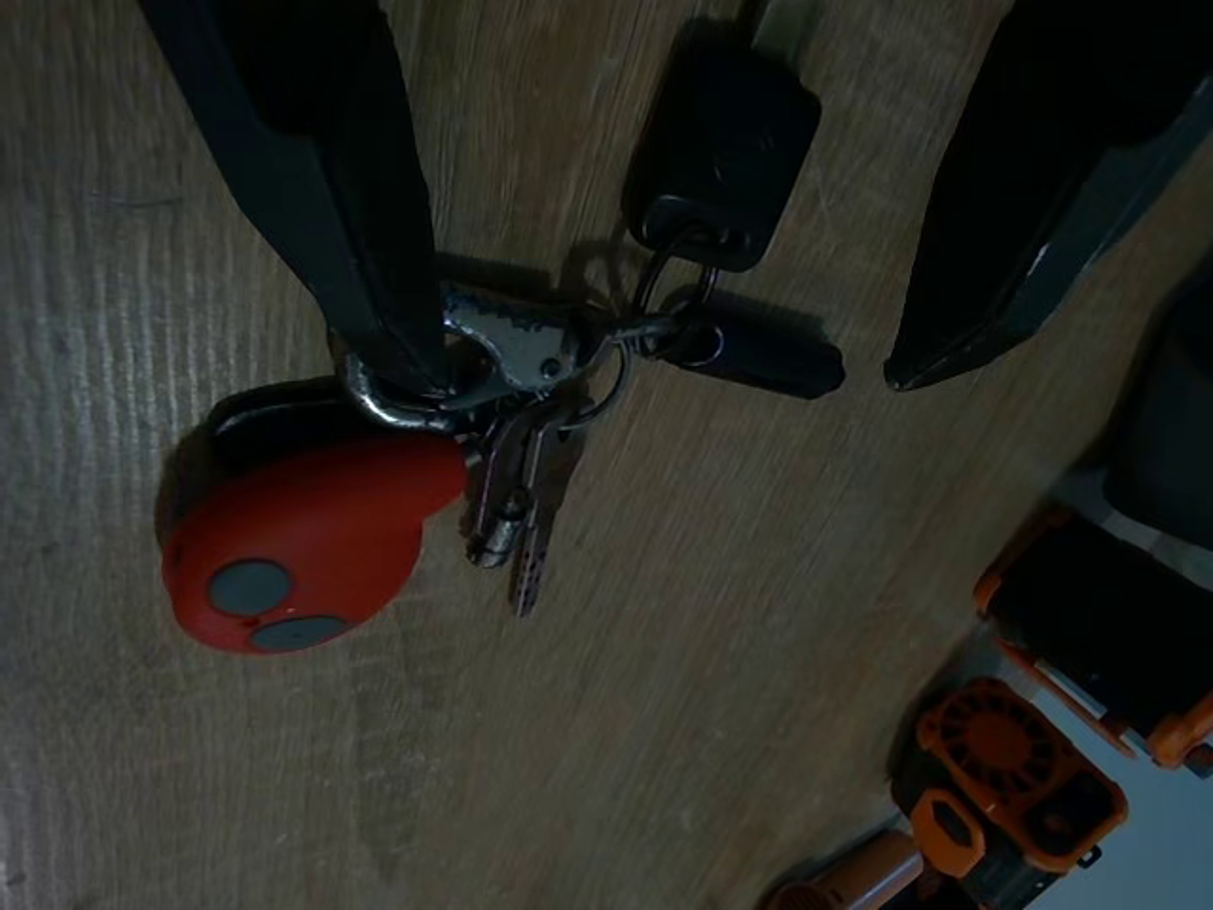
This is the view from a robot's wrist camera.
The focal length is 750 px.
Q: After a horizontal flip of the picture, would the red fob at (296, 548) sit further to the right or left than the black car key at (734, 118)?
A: Right
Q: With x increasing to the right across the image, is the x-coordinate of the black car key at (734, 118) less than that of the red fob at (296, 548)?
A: No
